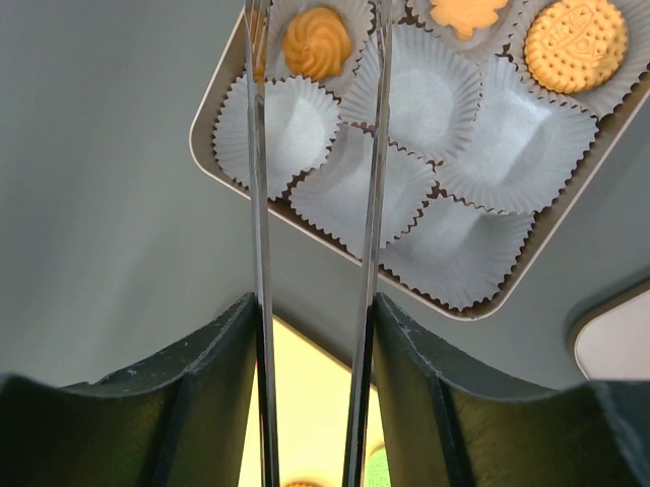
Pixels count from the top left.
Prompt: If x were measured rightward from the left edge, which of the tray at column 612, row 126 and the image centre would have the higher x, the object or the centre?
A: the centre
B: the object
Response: B

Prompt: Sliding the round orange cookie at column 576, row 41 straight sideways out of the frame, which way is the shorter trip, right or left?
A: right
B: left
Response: A

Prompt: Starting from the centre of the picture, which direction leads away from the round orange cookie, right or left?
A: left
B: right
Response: A

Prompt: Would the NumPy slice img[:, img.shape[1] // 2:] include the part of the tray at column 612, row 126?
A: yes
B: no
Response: A

